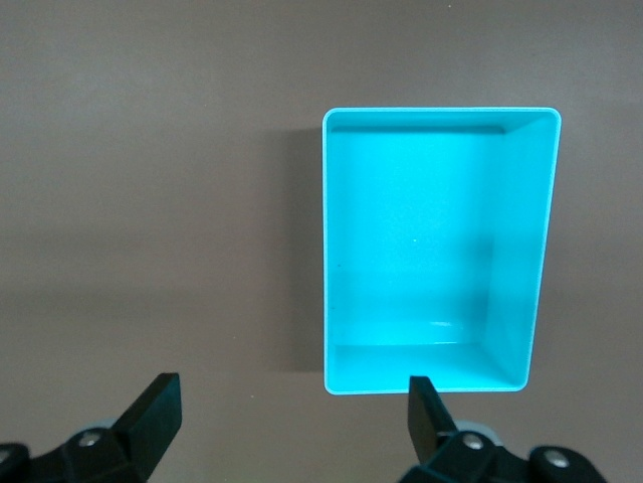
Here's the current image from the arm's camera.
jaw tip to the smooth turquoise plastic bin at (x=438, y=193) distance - 15 in
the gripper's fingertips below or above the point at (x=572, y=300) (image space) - below
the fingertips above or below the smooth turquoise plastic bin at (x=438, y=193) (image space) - below
